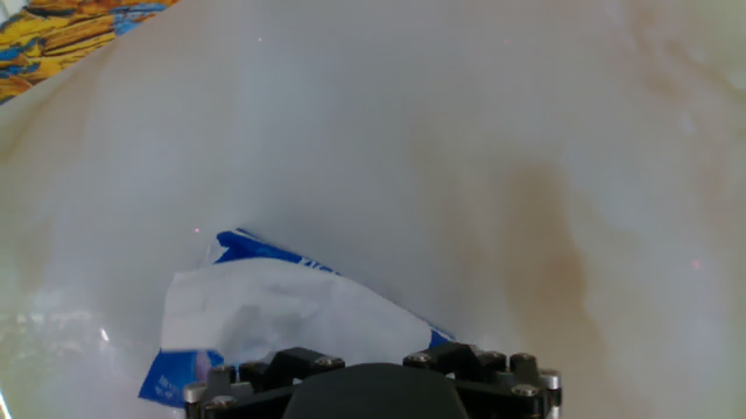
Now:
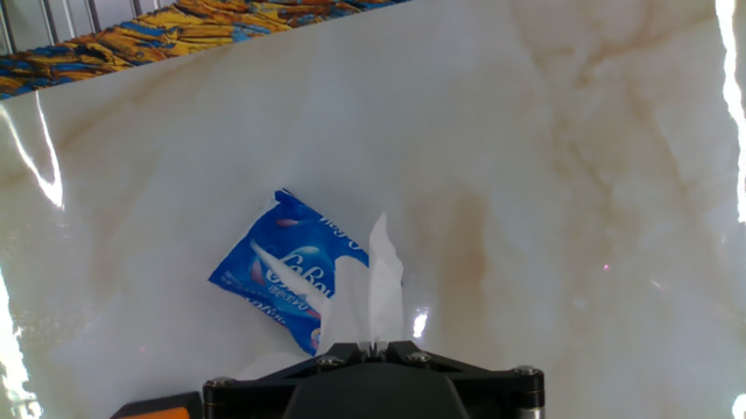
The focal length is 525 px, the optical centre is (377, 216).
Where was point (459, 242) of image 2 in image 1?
[527, 243]
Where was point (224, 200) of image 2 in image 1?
[154, 270]
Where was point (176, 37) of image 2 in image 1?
[39, 53]
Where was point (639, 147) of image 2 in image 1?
out of view
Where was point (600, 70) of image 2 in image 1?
out of view
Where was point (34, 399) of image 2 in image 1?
out of view
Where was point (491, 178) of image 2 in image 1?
[549, 130]
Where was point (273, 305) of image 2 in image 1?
hidden
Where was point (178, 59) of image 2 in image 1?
[47, 83]
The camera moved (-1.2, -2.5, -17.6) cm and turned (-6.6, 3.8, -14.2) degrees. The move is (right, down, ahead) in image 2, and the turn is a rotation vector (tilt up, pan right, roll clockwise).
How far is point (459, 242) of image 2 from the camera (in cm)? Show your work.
In image 1: (527, 243)
Lens distortion: small
With the camera's turn undone = (527, 243) rotated by (6.6, -3.8, 14.2) degrees = (486, 214)
Shift in y = 214 - 242 = -28 px
Pixels from centre = 214 - 216 = -2 px
Depth = (focal length × move down - pixels from centre × move ahead) / shift = (525 × (-2.5) - (-2) × (-17.6)) / (-28) = (-1312.5 - 35.2) / (-28) = -1347.7 / (-28) = 48.1 cm
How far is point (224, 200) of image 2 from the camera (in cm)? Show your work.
In image 1: (154, 270)
Lens distortion: small
With the camera's turn undone = (154, 270) rotated by (6.6, -3.8, 14.2) degrees = (113, 148)
Shift in x = 113 - 224 = -111 px
Pixels from centre = 113 - 377 = -264 px
Depth = (focal length × move right - pixels from centre × move ahead) / shift = (525 × (-1.2) - (-264) × (-17.6)) / (-111) = (-630 - 4646.4) / (-111) = -5276.4 / (-111) = 47.5 cm
